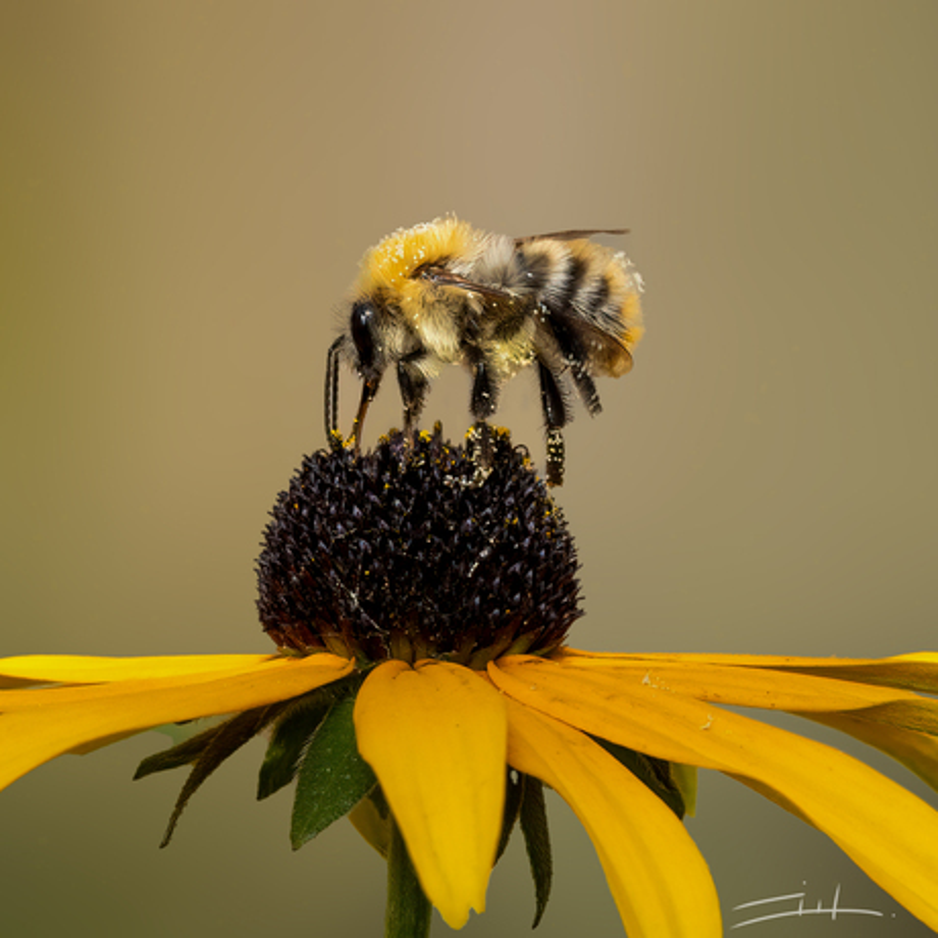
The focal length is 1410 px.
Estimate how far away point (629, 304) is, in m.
0.085
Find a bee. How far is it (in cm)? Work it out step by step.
Location: (490, 319)
Opposite edges: (343, 327), (641, 315)
Size in the image = √((641 − 343)² + (327 − 315)²) = 298 px
Actual size ≈ 1.7 cm
Distance = focal length × actual size / size in the image = 1410 × 1.7 / 298 = 8.0 cm
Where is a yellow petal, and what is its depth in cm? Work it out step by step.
Location: (747, 686)
Opposite edges: (559, 661), (930, 702)
Size in the image = √((930 − 559)² + (702 − 661)²) = 373 px
Actual size ≈ 1.6 cm
Distance = focal length × actual size / size in the image = 1410 × 1.6 / 373 = 6.0 cm
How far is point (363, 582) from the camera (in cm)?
6.8
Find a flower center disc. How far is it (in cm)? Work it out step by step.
Location: (417, 553)
Opposite edges: (262, 553), (576, 557)
Size in the image = √((576 − 262)² + (557 − 553)²) = 314 px
Actual size ≈ 1.6 cm
Distance = focal length × actual size / size in the image = 1410 × 1.6 / 314 = 7.2 cm
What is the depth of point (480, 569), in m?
0.069
